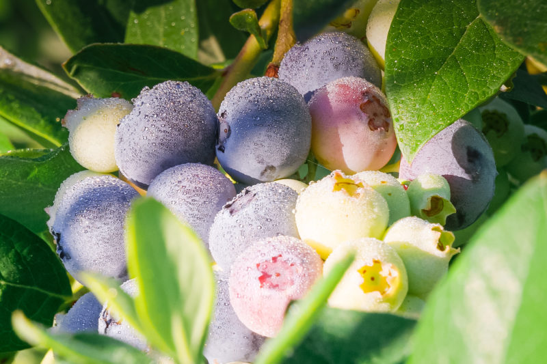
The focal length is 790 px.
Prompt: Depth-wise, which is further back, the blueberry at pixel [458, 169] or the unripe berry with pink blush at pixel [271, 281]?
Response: The blueberry

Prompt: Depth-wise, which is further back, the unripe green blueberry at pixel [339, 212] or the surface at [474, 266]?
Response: The unripe green blueberry at pixel [339, 212]

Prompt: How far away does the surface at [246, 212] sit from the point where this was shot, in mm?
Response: 110 mm

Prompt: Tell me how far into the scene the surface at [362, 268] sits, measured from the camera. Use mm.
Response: 98 mm

